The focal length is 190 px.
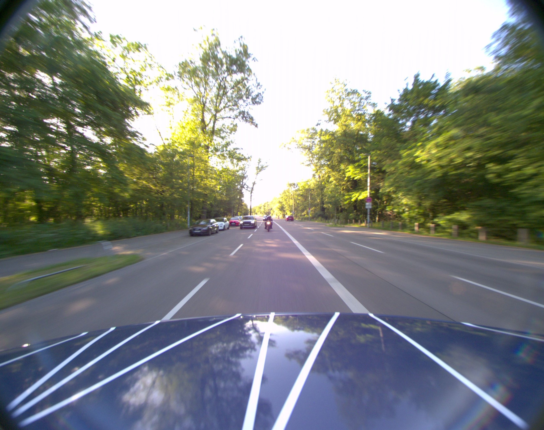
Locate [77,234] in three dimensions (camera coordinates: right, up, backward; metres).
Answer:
(-10.22, -0.90, -9.99)

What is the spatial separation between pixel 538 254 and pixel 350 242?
697 centimetres

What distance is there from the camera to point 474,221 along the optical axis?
10865mm

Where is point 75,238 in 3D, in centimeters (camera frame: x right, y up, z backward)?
(-1035, -113, -999)

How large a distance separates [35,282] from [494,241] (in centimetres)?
1961

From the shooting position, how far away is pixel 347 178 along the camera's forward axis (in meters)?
27.2

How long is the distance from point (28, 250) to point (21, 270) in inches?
99.2

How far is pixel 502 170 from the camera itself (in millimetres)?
9723

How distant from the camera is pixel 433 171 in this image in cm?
1219

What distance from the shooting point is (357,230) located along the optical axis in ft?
61.9

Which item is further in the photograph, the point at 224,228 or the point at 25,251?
the point at 224,228

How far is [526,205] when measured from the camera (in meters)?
9.26

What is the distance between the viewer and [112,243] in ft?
38.3

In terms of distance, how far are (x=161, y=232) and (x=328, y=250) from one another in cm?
1515

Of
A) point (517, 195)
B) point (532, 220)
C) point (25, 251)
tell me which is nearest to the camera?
point (25, 251)

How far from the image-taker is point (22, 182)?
7632 mm

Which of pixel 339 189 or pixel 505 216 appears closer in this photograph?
pixel 505 216

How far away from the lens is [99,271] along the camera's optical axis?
597cm

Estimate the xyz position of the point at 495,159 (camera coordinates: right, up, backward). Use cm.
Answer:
(1336, 345, -1149)

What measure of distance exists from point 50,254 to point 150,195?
12.4 meters

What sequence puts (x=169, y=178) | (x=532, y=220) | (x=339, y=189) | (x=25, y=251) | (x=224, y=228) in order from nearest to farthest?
(x=25, y=251) → (x=532, y=220) → (x=169, y=178) → (x=224, y=228) → (x=339, y=189)

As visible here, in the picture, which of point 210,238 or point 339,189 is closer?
point 210,238

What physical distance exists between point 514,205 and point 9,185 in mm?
22403
